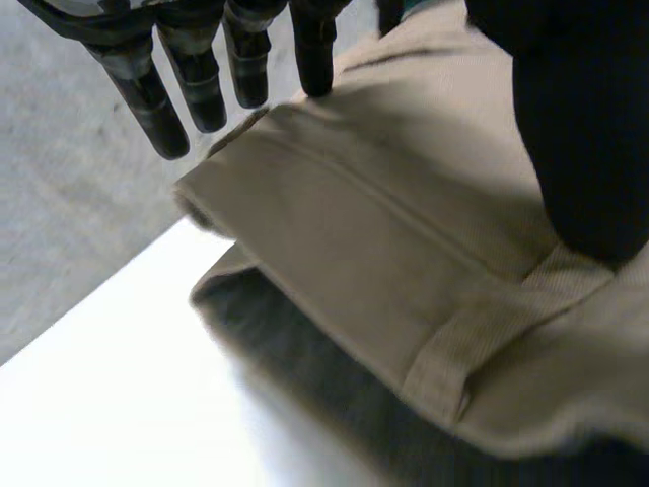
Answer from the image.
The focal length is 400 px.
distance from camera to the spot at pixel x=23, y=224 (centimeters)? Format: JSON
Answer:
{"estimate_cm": 47.0}
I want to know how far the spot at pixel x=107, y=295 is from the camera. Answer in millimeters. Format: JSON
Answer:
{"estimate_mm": 452}
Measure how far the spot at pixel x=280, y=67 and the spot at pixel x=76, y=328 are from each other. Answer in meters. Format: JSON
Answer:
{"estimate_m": 0.503}
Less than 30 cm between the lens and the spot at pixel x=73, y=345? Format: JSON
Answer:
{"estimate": false}
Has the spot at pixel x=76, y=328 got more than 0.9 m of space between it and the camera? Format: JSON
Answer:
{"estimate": false}
